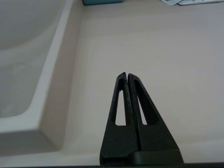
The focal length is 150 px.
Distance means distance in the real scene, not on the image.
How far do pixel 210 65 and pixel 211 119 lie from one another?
0.107 meters

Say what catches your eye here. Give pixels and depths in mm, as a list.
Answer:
- counter (165,58): 273 mm

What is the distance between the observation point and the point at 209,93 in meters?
0.218

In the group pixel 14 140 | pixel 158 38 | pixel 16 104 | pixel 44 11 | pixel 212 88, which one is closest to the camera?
pixel 14 140

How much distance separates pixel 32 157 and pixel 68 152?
45mm

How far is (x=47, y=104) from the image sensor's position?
0.553ft

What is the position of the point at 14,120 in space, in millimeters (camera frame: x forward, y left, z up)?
(151, 96, -36)

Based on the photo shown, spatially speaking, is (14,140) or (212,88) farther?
(212,88)

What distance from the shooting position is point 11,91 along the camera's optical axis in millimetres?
302

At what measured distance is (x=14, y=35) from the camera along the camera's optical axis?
0.397m

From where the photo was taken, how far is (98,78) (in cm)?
25.8

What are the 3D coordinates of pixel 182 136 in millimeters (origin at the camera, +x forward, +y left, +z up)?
(183, -89, -66)

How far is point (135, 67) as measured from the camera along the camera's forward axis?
0.265 m

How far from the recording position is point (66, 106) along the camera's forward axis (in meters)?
0.219

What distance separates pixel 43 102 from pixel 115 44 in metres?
0.198

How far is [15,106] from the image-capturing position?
0.273 meters

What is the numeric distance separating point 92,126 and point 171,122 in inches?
4.20

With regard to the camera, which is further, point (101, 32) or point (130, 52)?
point (101, 32)
